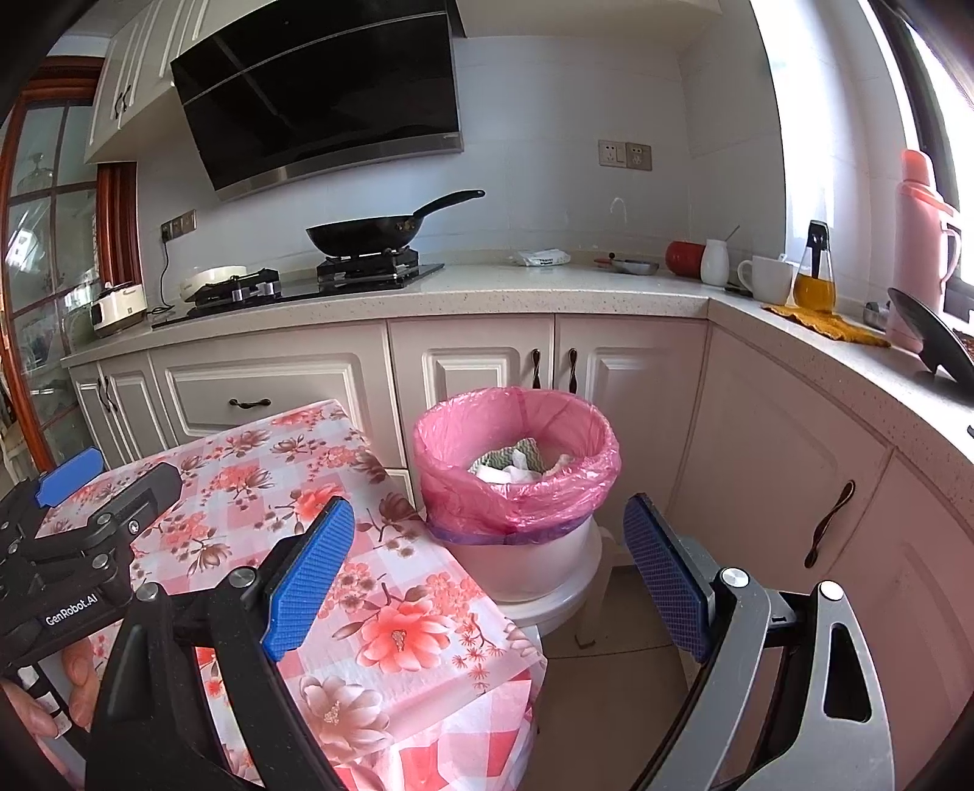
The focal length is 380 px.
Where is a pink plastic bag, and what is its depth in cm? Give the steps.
Position in the image: (468, 509)
Edge pixels: (418, 467), (620, 462)
Apparent span = √((620 − 418)² + (467 − 462)²) = 202 px
Actual span ≈ 21.1 cm
Distance = focal length × actual span ÷ apparent span = 380 × 21.1 ÷ 202 = 39.7 cm
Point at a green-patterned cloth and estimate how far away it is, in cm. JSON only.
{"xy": [525, 446], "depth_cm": 53.1}
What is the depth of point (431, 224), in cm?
108.2
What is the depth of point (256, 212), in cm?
105.3
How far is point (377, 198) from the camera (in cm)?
104.4
